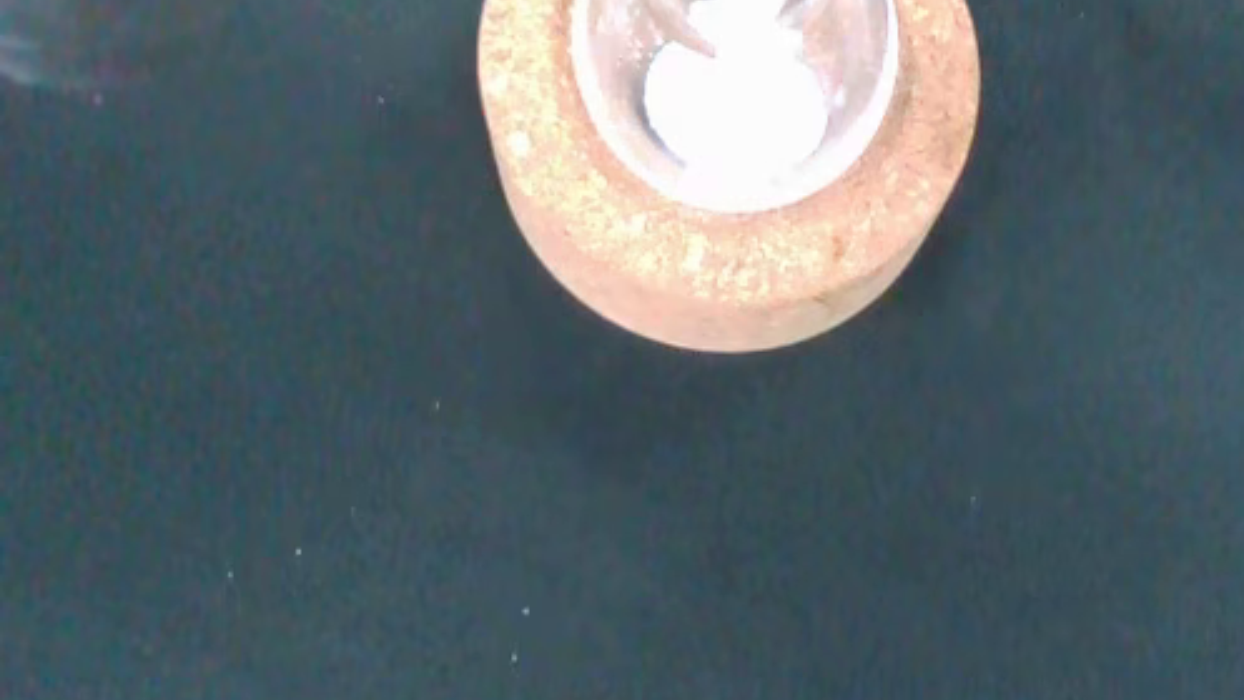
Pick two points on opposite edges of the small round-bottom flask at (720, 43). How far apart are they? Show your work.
Physical span ~ 4.9 cm
Endpoints: (573, 43), (896, 43)
Span in the image = 896 - 573 = 323 px
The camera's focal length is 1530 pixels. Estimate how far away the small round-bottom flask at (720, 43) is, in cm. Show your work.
Distance = focal length * physical span / span in the image = 1530 * 4.9 / 323 = 23.2 cm
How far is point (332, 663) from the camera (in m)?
0.244
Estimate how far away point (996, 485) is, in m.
0.264
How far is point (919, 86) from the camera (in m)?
0.243
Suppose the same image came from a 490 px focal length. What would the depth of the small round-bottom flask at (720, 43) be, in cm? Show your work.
Distance = focal length * physical span / span in the image = 490 * 4.9 / 323 = 7.4 cm
